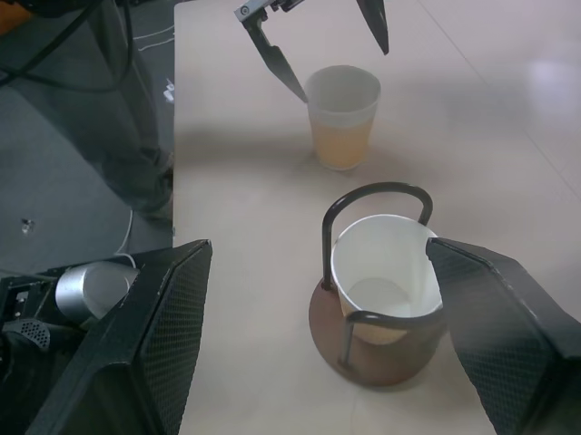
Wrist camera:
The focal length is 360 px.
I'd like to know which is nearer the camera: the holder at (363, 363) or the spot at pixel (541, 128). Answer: The holder at (363, 363)
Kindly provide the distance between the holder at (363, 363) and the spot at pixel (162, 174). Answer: 38.6 in
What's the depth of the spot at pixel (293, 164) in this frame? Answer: 15.3 in
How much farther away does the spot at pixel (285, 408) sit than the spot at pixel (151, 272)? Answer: 7.3 in
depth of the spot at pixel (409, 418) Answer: 9.8 in
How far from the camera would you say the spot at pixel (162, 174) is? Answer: 43.6 in
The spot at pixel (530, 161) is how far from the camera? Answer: 14.1 in
